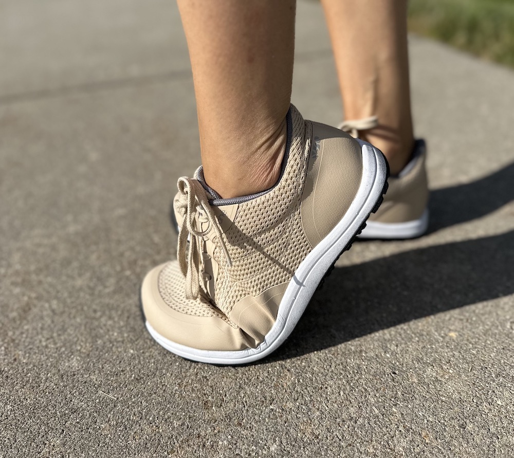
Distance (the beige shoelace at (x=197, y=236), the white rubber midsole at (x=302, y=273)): 8 cm
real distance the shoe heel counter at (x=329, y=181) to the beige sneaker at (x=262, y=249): 7 cm
